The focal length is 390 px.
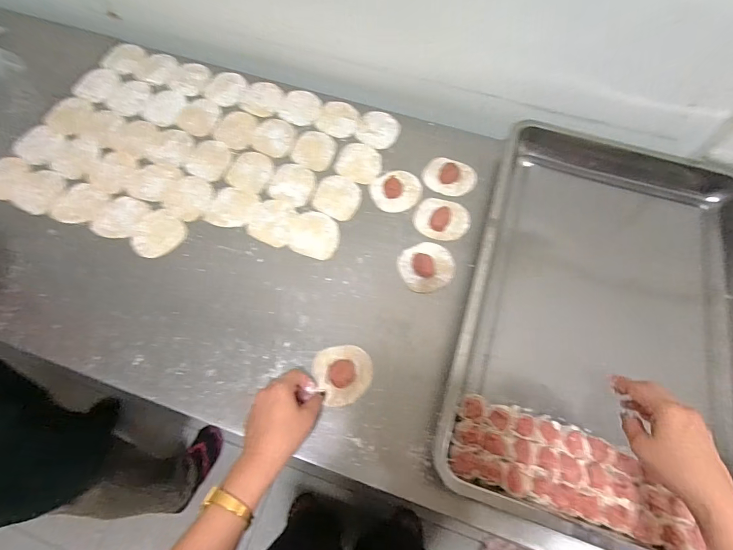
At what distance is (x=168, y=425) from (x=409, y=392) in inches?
37.18

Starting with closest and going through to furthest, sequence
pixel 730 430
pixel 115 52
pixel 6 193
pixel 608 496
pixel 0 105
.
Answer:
pixel 608 496, pixel 730 430, pixel 6 193, pixel 0 105, pixel 115 52

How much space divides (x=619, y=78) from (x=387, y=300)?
0.52m

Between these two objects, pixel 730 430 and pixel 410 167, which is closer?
pixel 730 430

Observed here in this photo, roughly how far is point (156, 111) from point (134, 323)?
1.328 ft

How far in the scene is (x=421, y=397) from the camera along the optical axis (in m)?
0.50

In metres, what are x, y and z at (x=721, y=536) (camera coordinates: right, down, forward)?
(0.274, 0.202, 0.297)

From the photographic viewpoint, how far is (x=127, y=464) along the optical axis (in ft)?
2.75

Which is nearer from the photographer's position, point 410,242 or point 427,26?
point 410,242

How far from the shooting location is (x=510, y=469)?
439 mm

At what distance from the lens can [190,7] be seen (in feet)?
2.53

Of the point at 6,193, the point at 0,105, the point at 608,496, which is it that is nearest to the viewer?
the point at 608,496

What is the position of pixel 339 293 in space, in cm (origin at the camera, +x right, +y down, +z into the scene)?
(-3.9, 2.7, 56.0)

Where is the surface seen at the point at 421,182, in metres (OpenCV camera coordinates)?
(0.092, -0.155, 0.648)

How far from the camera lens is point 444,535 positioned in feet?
3.54

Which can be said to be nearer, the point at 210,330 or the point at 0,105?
the point at 210,330

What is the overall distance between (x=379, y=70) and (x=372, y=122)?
103mm

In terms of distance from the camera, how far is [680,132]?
2.036 ft

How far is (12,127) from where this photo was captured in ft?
2.25

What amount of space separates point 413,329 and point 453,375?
0.09m

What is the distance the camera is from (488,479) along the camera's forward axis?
0.44m

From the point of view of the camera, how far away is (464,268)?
1.902 feet

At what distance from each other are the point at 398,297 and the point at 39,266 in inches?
20.86
